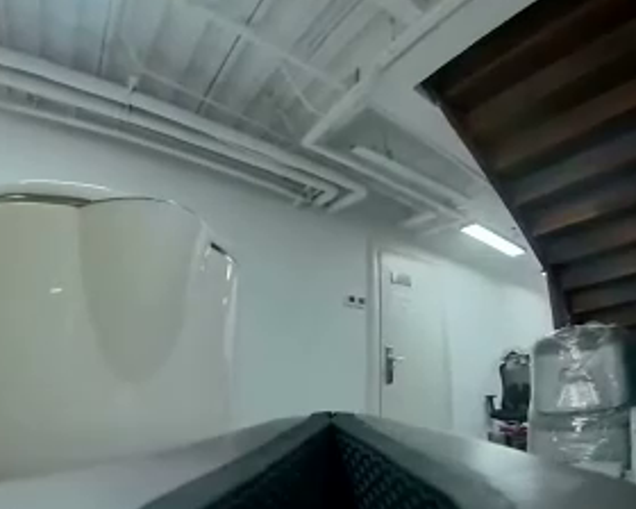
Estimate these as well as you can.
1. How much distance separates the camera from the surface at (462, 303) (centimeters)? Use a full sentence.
The surface at (462, 303) sits 384.4cm from the camera.
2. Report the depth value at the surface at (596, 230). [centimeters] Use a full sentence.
In this image, the depth of the surface at (596, 230) is roughly 192.1cm.
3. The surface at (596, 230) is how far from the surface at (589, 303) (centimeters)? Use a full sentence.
The actual distance between the surface at (589, 303) and the surface at (596, 230) is close to 64.0cm.
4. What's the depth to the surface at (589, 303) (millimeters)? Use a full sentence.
Seen from the camera, the surface at (589, 303) lies at a depth of 2201mm.
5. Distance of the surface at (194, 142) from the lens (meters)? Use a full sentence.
The z-distance from the camera to the surface at (194, 142) is 2.191m.
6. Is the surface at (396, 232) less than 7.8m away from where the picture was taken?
Yes.
